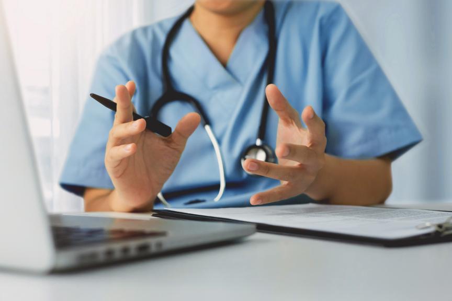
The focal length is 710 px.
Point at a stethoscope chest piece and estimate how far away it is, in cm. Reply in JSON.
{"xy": [258, 153], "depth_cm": 105.0}
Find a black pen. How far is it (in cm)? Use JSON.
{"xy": [149, 120], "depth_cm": 86.7}
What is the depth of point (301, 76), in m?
1.159
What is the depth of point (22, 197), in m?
0.516
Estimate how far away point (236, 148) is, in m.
1.096
